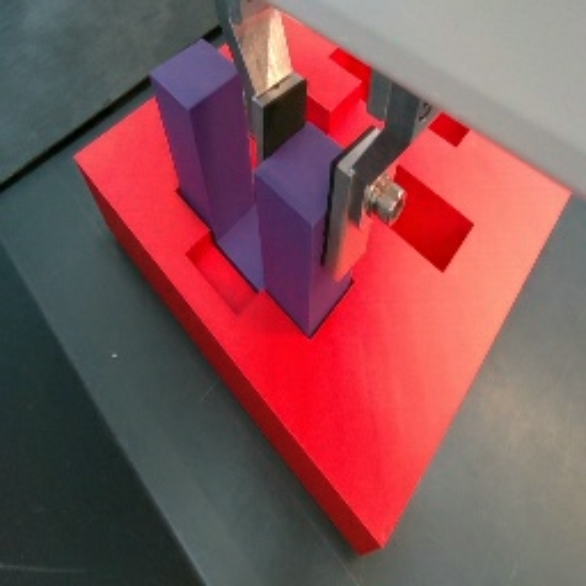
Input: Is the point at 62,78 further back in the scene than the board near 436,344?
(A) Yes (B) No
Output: (A) Yes
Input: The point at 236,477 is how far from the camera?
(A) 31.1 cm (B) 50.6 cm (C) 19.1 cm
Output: (C) 19.1 cm
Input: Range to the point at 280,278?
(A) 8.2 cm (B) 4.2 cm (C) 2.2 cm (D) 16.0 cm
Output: (D) 16.0 cm
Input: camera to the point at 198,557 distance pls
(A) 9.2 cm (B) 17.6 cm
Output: (B) 17.6 cm
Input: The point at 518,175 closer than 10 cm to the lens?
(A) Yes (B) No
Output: (B) No
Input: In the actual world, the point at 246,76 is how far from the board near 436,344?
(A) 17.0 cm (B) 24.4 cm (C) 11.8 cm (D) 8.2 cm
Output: (C) 11.8 cm
